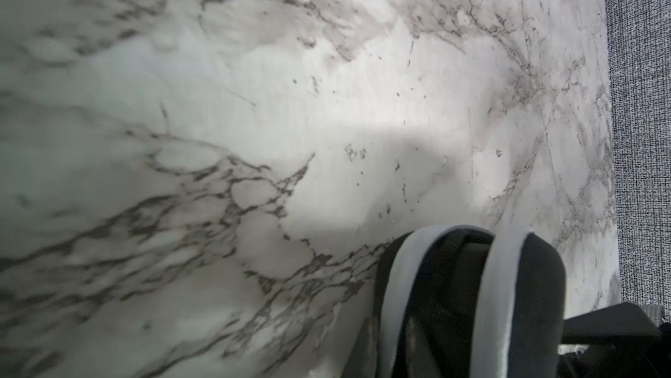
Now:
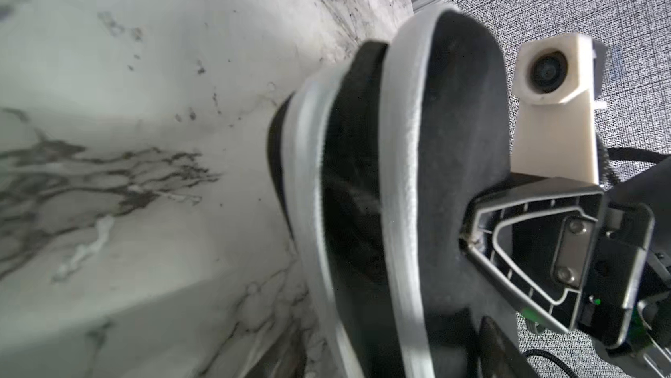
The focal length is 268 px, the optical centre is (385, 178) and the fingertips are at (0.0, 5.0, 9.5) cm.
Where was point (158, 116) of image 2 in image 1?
[369, 218]
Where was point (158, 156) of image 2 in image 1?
[366, 251]
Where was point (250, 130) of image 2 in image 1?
[424, 209]
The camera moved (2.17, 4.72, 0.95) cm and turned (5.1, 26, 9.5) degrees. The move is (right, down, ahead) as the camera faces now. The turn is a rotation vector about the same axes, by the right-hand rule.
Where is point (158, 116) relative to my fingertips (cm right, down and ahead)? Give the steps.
In image 1: (369, 218)
Lens distortion: small
Without the rotation = (369, 218) rotated by (-5.1, -26, -9.5) degrees = (244, 264)
Disparity in y = 264 - 116 = 148 px
Pixels from centre = 264 - 178 = 86 px
Depth = (focal length · move down - pixels from centre · move ahead) / disparity = (268 · 4.72 - 86 · 0.95) / 148 = (1264.96 - 81.7) / 148 = 1183.26 / 148 = 8.0 cm
Right of the camera ≈ -6.8 cm
Down from the camera ≈ -1.7 cm
From the fingertips = (right, down, depth) - fingertips = (-6.8, -1.7, 8.0) - (0.0, 5.0, 9.5) = (-6.8, -6.7, -1.5) cm
Between the fingers? no
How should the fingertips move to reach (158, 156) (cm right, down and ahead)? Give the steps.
In image 1: (366, 251)
Lens distortion: small
Without the rotation = (366, 251) rotated by (-5.1, -26, -9.5) degrees = (246, 304)
Disparity in y = 304 - 156 = 148 px
Pixels from centre = 304 - 178 = 126 px
Depth = (focal length · move down - pixels from centre · move ahead) / disparity = (268 · 4.72 - 126 · 0.95) / 148 = (1264.96 - 119.7) / 148 = 1145.26 / 148 = 7.7 cm
Right of the camera = (x - centre x) · depth / focal length = (158 - 385) · 7.7 / 268 = -6.5 cm
Down from the camera = (y - centre y) · depth / focal length = (156 - 178) · 7.7 / 268 = -0.6 cm
From the fingertips = (right, down, depth) - fingertips = (-6.5, -0.6, 7.7) - (0.0, 5.0, 9.5) = (-6.5, -5.6, -1.8) cm
Between the fingers? no
